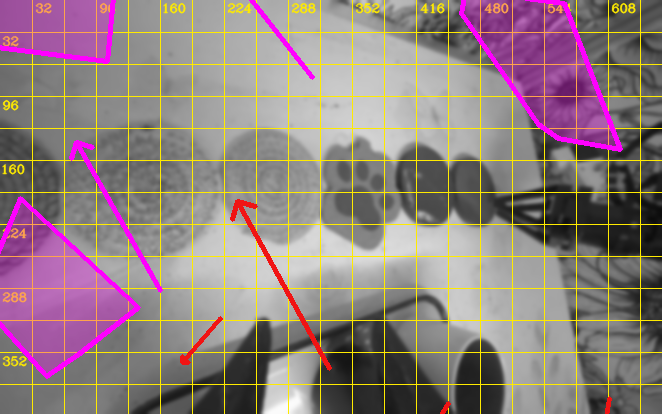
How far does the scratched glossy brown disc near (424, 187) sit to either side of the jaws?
I need to move sideways to line up with the scratched glossy brown disc near (424, 187), and the move is 15 centimeters to the right.
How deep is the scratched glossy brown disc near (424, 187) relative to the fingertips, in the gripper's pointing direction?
The approach-axis offset between the TCP and the scratched glossy brown disc near (424, 187) is 24 centimeters.
